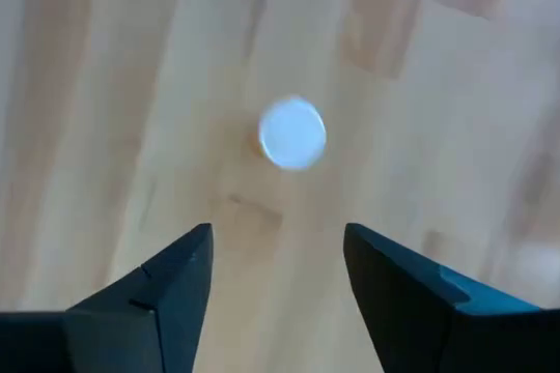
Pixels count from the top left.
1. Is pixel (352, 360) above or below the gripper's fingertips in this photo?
below
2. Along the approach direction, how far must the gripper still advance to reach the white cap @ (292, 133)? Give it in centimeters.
3.0
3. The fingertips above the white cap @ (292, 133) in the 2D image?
no
